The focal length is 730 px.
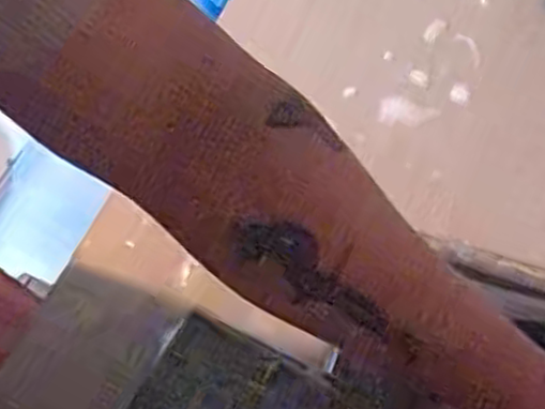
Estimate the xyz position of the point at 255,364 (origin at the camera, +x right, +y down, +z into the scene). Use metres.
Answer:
(-0.009, 0.094, 0.458)

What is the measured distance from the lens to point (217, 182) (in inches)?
13.65

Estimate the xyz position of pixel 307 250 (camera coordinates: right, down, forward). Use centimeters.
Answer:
(1.7, 2.1, 35.5)

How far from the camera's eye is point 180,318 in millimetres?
478

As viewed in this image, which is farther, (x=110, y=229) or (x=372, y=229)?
(x=110, y=229)

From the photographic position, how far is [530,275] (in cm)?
46.6

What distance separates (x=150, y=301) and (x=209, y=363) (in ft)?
0.18

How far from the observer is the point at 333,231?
0.35m

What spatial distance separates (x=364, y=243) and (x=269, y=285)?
0.05 metres

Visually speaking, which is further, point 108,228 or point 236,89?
point 108,228

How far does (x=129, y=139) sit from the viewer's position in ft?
1.11

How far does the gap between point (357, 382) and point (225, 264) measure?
4.63 inches

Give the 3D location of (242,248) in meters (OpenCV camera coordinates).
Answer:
(-0.014, 0.021, 0.365)

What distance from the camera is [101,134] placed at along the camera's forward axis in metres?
0.34

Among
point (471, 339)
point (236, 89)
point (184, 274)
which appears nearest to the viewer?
point (236, 89)

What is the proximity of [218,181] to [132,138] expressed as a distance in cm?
4.3

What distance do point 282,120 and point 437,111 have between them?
22.9cm

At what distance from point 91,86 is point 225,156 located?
2.56 inches

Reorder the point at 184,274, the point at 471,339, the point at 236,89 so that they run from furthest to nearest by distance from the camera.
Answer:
1. the point at 184,274
2. the point at 471,339
3. the point at 236,89

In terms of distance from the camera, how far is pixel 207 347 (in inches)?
18.40

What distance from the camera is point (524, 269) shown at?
468mm

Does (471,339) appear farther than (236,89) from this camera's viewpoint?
Yes

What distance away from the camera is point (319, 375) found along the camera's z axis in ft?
1.46
